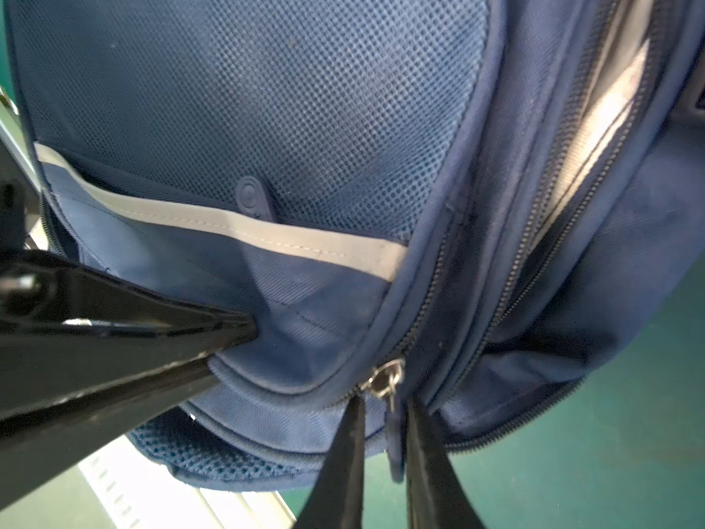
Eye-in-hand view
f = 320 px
1. To line the hand up with the navy backpack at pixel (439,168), how far left or right, and how far up or down, in centimetres? Positive means right and down.
[+2, -7]
